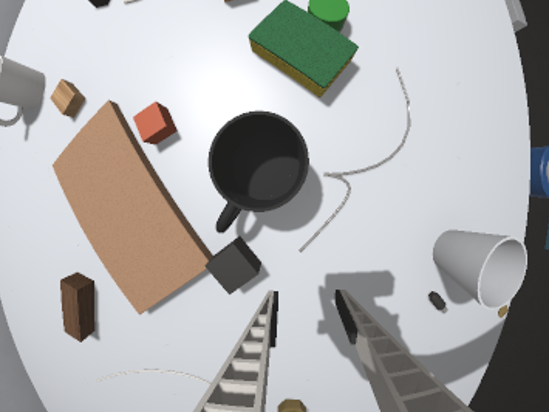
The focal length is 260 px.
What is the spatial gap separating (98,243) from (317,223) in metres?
0.283

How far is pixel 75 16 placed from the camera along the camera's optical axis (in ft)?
0.922

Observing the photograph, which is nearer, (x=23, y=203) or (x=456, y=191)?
(x=456, y=191)

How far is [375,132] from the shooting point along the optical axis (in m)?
0.288

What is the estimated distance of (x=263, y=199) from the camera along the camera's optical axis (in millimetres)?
297

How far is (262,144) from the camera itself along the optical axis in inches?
11.44

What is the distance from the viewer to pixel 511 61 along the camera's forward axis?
0.264 meters

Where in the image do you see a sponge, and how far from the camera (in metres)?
(302, 47), 0.245 metres

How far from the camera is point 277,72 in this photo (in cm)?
28.5

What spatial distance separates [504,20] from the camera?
25.4 centimetres

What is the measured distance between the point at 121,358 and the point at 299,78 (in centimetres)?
48.6

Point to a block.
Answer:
[234, 265]

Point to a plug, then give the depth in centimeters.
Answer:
(438, 302), 29.2 centimeters

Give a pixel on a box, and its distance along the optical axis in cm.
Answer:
(129,211), 28.5 cm

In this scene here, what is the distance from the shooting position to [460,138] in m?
0.284

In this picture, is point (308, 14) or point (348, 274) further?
point (348, 274)

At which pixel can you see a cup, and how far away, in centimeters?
(470, 262), 21.0 centimeters

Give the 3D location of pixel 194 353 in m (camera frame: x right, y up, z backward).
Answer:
(-0.117, -0.210, -0.326)

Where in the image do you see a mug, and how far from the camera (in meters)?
(257, 164), 0.293 meters

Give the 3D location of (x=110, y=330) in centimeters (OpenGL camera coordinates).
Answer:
(-25.9, -19.6, -33.0)

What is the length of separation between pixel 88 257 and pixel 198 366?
223 millimetres

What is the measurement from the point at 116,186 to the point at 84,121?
5.00 inches
